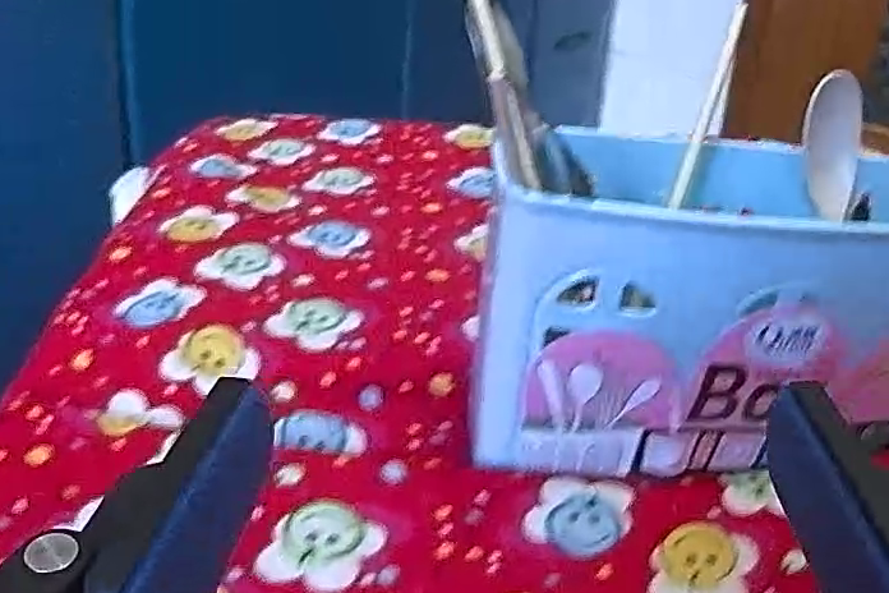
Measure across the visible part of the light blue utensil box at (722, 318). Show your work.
Real size ≈ 12.4 cm
Opposite edges: (712, 469), (735, 143)
Size in pixels = √((735 - 712)² + (469 - 143)²) = 327 px
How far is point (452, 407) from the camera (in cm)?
31.9
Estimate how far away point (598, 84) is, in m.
1.774
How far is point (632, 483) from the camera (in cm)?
27.0
